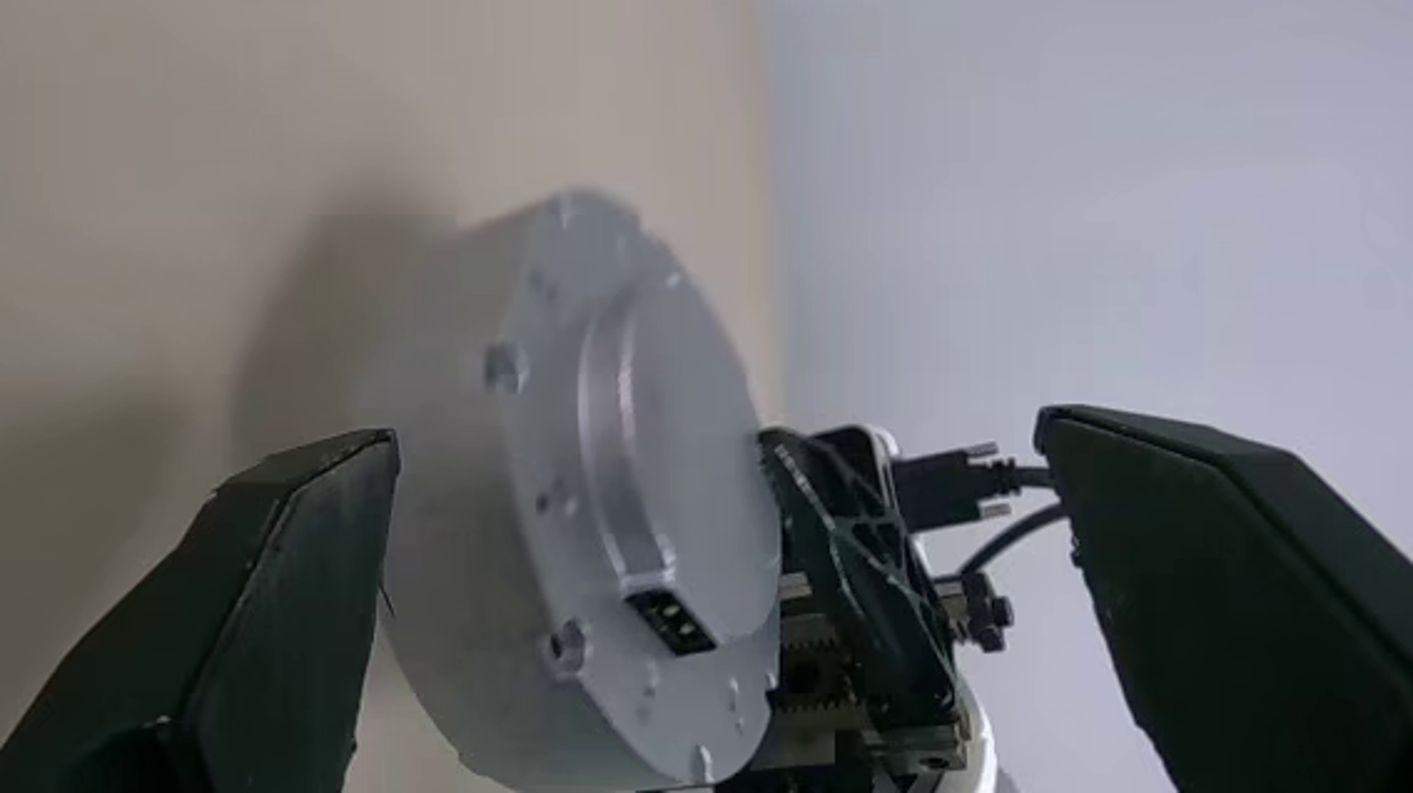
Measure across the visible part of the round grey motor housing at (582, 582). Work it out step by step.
Physical span ≈ 8.0 cm
Opposite edges: (534, 207), (610, 791)
Span in the image = √((610 - 534)² + (791 - 207)²) = 589 px
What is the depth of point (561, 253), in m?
0.14
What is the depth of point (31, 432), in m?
0.11
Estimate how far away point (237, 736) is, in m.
0.06
